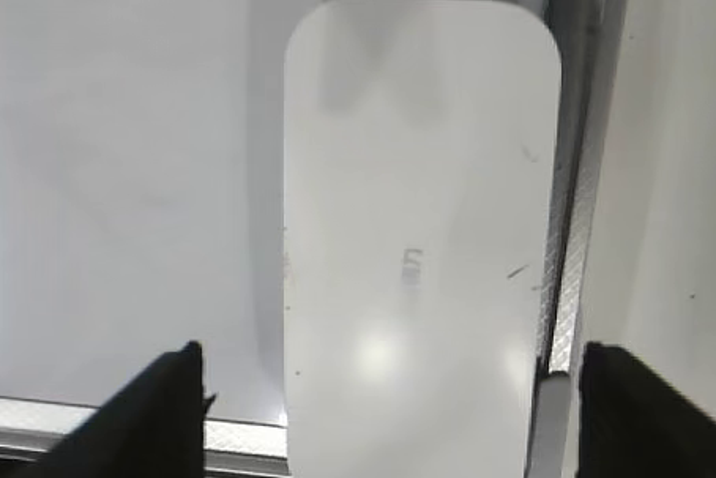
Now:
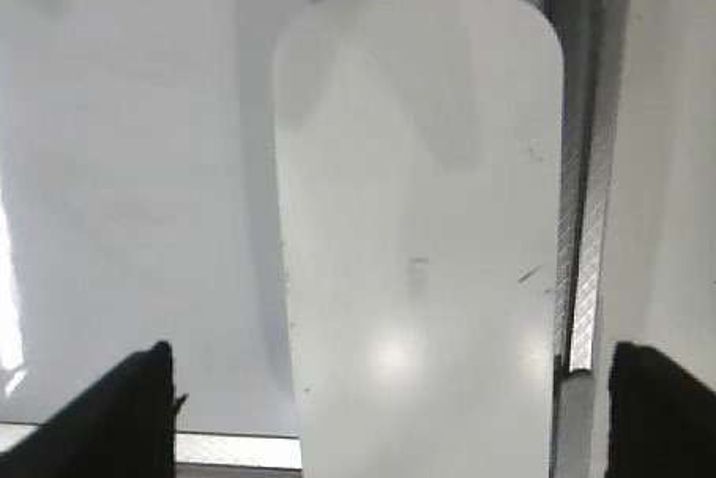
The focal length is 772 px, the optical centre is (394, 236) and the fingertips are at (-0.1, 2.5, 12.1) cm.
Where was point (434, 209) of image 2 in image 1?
[431, 204]
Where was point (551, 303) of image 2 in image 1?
[536, 303]
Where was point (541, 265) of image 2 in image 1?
[529, 264]
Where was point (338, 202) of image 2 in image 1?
[339, 193]
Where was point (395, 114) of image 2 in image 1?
[399, 111]
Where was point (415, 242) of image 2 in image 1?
[411, 235]
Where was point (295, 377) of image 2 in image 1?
[287, 362]
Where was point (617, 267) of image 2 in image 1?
[599, 276]
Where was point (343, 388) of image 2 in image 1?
[333, 382]
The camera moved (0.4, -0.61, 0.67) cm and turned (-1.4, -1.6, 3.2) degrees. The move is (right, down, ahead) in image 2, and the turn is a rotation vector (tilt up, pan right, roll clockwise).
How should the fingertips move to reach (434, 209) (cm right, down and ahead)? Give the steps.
Same point in image 1: (431, 204)
Lens distortion: small
Without the rotation = (431, 204) rotated by (1.4, 1.6, -3.2) degrees = (450, 182)
Disparity in y = 182 - 209 = -27 px
Pixels from centre = 182 - 236 = -54 px
Depth = (focal length * move down - pixels from centre * move ahead) / disparity = (772 * (-0.61) - (-54) * 0.67) / (-27) = (-470.92 - (-36.18)) / (-27) = -434.74 / (-27) = 16.1 cm
Right of the camera = (x - centre x) * depth / focal length = (434 - 394) * 16.1 / 772 = 0.8 cm
Down from the camera = (y - centre y) * depth / focal length = (209 - 236) * 16.1 / 772 = -0.6 cm
From the fingertips = (right, down, depth) - fingertips = (0.8, -0.6, 16.1) - (-0.1, 2.5, 12.1) = (0.9, -3.1, 4.0) cm
Would the fingertips close on that exact spot? no
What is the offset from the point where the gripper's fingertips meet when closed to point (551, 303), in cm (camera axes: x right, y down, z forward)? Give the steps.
Same point in image 1: (536, 303)
Lens distortion: small
Without the rotation = (536, 303) rotated by (1.4, 1.6, -3.2) degrees = (561, 276)
Disparity in y = 276 - 303 = -27 px
Pixels from centre = 276 - 236 = 40 px
Depth = (focal length * move down - pixels from centre * move ahead) / disparity = (772 * (-0.61) - 40 * 0.67) / (-27) = (-470.92 - 26.8) / (-27) = -497.72 / (-27) = 18.4 cm
Right of the camera = (x - centre x) * depth / focal length = (551 - 394) * 18.4 / 772 = 3.7 cm
Down from the camera = (y - centre y) * depth / focal length = (303 - 236) * 18.4 / 772 = 1.6 cm
From the fingertips = (right, down, depth) - fingertips = (3.7, 1.6, 18.4) - (-0.1, 2.5, 12.1) = (3.8, -0.9, 6.3) cm
Would the fingertips close on that exact spot? no
